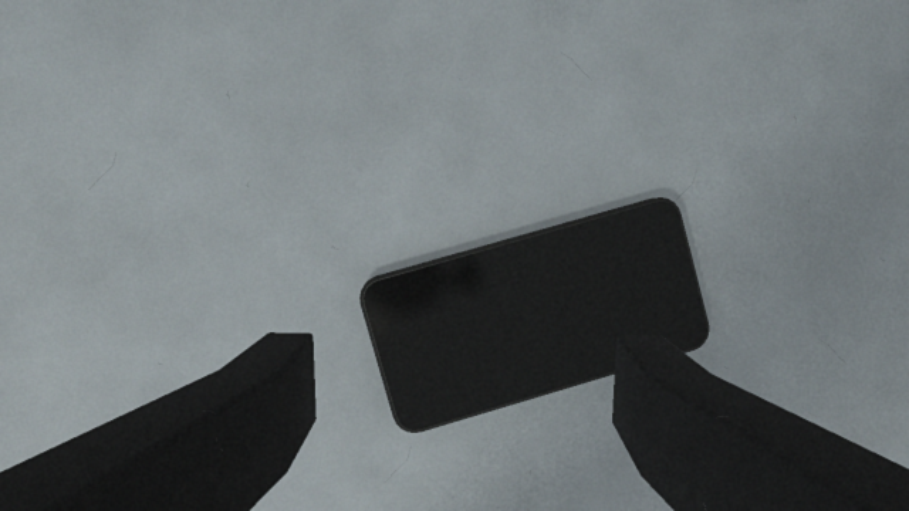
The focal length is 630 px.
Query: State the lateral offset of the phone with respect to the gripper tips. Use centimetres.
Result: The lateral offset of the phone from the gripper fingertips is 3.1 cm to the right.
Query: Does point <392, 322> lie closer than 7 cm to the tips of the claw? (Y/N)
Result: N
Query: From the hand camera, give point <601, 420>'s vertical offset from the gripper centerline. Use centimetres.
Result: In the gripper's frame, point <601, 420> sits relative to its pointing line, up or down, at 8.4 cm down.
Query: Which side would I find point <601, 420> on relative to my fingers, left or right?
Result: Point <601, 420> lies to the gripper's right.
Query: What is the current distance between the fingertips and point <456, 355>, in centimetres?
Result: From the fingertips, the distance to point <456, 355> comes to 16.2 cm.
Query: Please estimate how far the phone lies ahead of the gripper tips along its pointing axis. Use centimetres.
Result: The approach-axis offset between the TCP and the phone is 16.0 cm.
